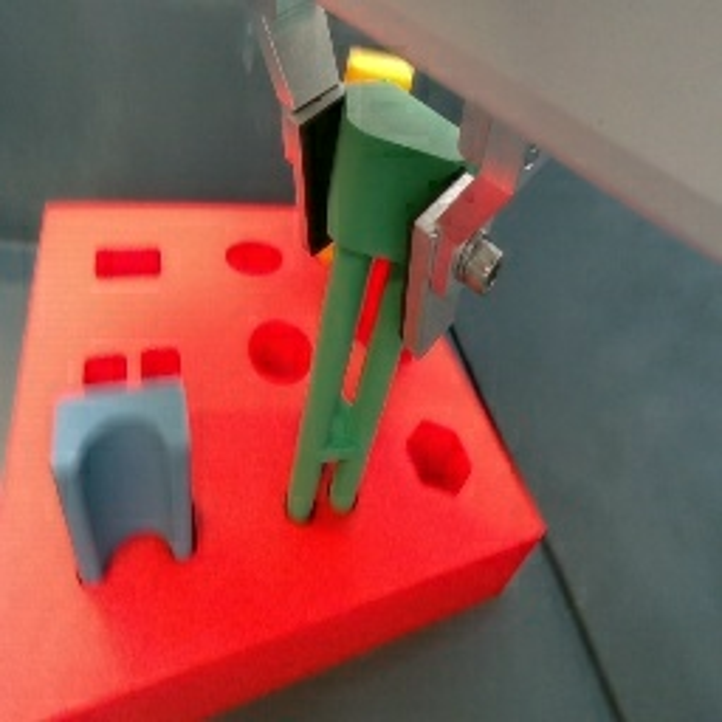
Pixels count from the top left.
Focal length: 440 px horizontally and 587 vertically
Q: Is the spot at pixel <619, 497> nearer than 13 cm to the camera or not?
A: Nope.
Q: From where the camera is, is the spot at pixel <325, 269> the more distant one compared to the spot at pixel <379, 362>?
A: Yep.
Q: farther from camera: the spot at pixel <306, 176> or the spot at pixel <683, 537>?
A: The spot at pixel <683, 537> is deeper.
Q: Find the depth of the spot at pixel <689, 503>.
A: I'd say 23.7 cm.
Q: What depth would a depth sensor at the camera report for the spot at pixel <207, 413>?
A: Looks like 21.1 cm.
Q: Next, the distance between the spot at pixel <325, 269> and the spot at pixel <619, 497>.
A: Approximately 21.0 cm.
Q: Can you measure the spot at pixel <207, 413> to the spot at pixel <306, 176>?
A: Just about 11.0 cm.
